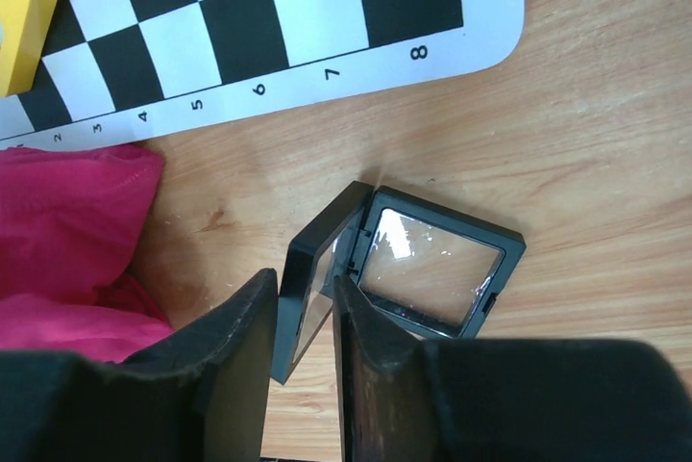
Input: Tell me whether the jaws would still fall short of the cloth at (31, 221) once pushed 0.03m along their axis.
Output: yes
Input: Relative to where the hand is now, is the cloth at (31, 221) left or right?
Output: left
